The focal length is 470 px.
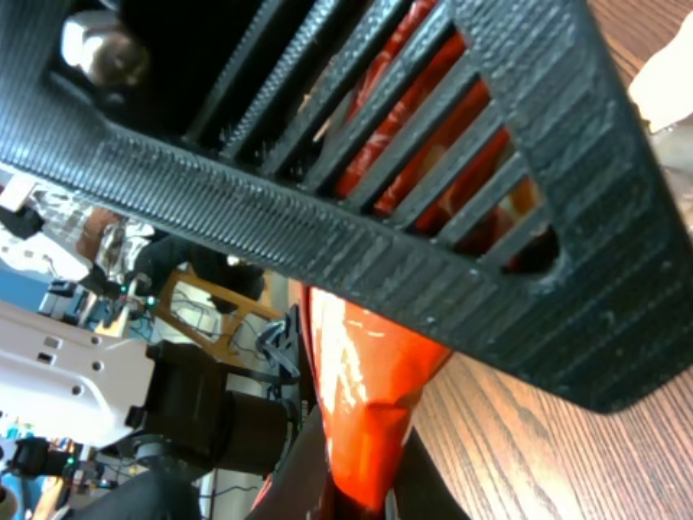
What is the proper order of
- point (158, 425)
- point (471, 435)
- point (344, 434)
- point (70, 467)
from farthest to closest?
1. point (70, 467)
2. point (158, 425)
3. point (471, 435)
4. point (344, 434)

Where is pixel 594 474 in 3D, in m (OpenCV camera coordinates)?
(0.121, 0.105, 0.223)

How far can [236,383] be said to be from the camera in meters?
0.405

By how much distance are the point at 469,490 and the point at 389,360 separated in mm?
259

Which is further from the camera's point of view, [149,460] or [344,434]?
[149,460]

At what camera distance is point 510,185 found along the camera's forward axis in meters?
0.045

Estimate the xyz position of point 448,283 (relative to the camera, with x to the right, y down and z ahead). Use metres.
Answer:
(0.011, 0.002, 0.048)

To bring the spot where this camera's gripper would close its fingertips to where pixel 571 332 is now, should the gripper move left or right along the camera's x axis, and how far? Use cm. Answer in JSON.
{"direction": "right", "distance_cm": 1.8}

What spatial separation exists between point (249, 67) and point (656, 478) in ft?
0.796

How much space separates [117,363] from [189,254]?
1.765 meters

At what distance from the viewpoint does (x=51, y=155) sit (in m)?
0.051

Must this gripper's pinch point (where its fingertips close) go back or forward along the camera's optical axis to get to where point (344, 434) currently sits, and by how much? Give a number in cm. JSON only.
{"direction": "back", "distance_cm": 3.0}

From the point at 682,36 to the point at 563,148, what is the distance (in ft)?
1.003

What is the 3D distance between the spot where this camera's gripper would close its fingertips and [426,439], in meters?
0.248

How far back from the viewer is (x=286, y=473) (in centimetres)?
6.6

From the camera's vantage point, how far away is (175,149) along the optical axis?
0.162 ft

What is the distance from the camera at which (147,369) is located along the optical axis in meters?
0.325

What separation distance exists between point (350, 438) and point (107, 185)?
0.145 feet

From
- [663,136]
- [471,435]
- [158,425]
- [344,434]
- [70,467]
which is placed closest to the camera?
[344,434]

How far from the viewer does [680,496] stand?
0.191 meters

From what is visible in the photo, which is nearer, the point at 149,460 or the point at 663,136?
the point at 663,136

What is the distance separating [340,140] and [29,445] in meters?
1.302

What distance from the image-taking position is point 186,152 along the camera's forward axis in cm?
4.9

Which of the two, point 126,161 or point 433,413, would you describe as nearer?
point 126,161

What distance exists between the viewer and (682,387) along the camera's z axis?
0.676 ft

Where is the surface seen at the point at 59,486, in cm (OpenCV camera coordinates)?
(-71.6, 56.6, 119.8)

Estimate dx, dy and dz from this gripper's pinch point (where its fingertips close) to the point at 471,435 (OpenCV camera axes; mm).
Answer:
(75, 76, 196)
